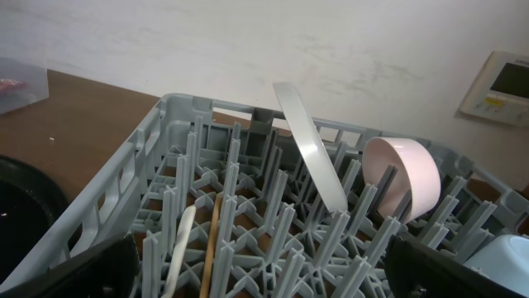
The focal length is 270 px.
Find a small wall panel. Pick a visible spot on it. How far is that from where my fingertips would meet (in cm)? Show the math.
Where the fingertips would meet: at (261, 247), depth ~ 9.5 cm
Small wall panel: at (496, 83), depth ~ 54.9 cm
Forward = object depth - fingertip depth = 54.9 - 9.5 = 45.4 cm
Right of the fingertips ~ 48.5 cm
Down from the fingertips ~ -17.0 cm
Distance = sqrt(forward**2 + right**2 + down**2) = sqrt(45.4**2 + 48.5**2 + (-17.0)**2) = 68.6 cm
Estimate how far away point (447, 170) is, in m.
0.455
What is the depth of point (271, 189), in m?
0.376
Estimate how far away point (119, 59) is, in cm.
62.1
